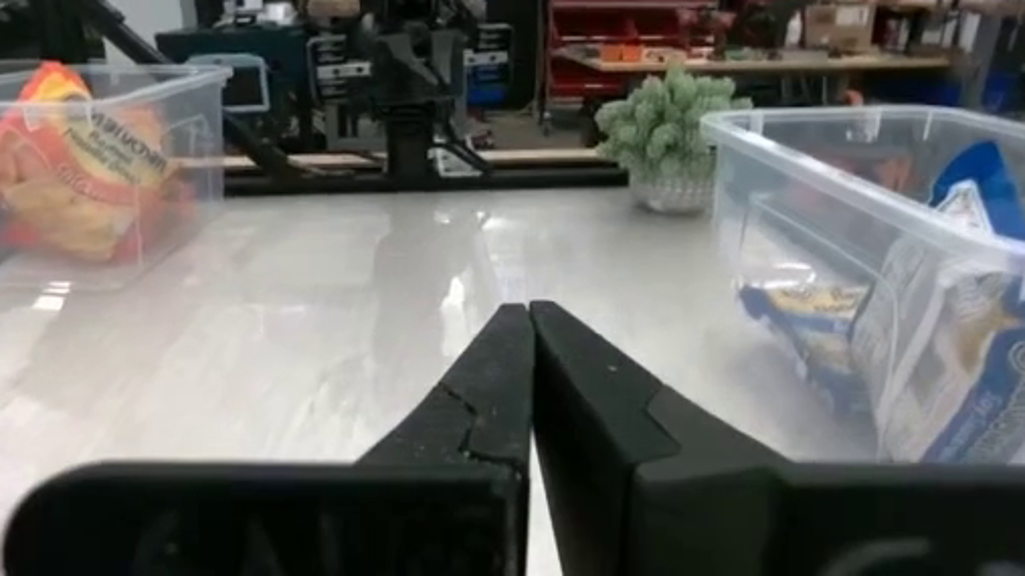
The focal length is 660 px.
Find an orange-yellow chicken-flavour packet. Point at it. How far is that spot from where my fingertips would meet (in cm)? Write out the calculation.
Where the fingertips would meet: pixel (522, 327), depth ≈ 10.9 cm
Orange-yellow chicken-flavour packet: pixel (77, 172), depth ≈ 48.3 cm
Forward = object depth − fingertip depth = 48.3 − 10.9 = 37.4 cm
Right of the fingertips ≈ -29.4 cm
Down from the fingertips ≈ -5.1 cm
Distance = √(forward² + right² + down²) = √(37.4² + (-29.4)² + (-5.1)²) = 47.8 cm
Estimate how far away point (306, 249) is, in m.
0.59
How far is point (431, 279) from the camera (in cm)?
53.6
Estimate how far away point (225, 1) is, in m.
2.77
